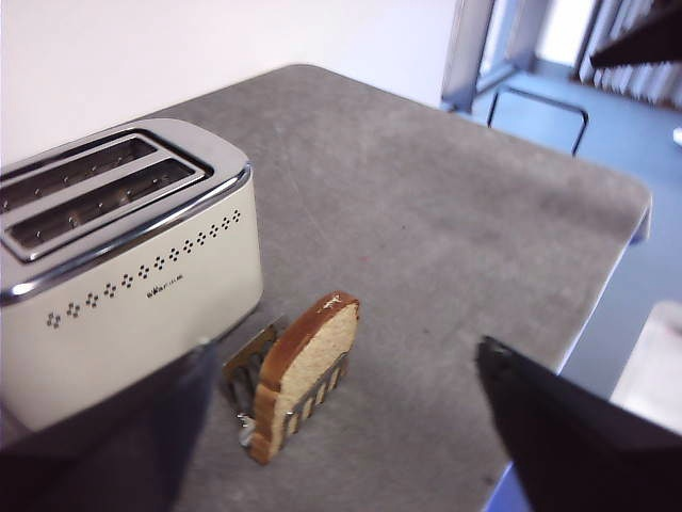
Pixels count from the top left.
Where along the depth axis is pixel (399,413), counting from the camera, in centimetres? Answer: 44.7 cm
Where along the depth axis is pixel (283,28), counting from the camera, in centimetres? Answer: 100.1 cm
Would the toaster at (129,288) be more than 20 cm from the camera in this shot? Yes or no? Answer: Yes
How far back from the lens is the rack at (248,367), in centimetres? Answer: 47.5 cm
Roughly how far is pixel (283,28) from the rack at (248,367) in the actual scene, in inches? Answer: 30.8 in
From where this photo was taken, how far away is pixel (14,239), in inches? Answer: 13.0 in
